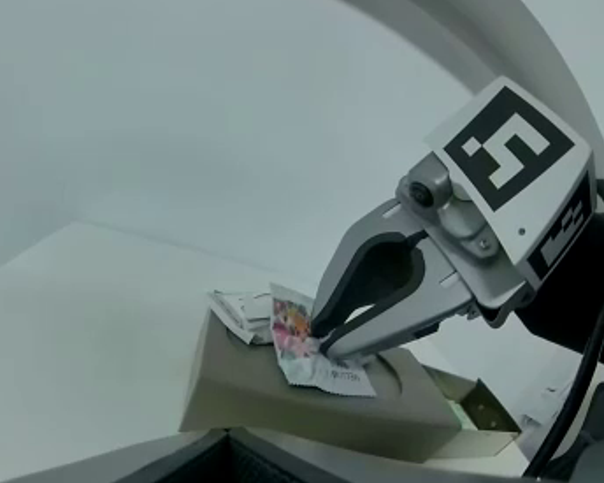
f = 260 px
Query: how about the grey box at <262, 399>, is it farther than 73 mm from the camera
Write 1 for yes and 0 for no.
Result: 1
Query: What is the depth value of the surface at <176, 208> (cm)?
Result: 46.6 cm
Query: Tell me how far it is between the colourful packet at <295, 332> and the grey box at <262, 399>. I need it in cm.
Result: 6.2 cm
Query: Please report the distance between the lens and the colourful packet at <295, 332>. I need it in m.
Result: 0.192 m
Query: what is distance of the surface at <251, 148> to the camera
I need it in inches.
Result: 19.1 in
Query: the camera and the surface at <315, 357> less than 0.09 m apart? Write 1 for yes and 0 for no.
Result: 0
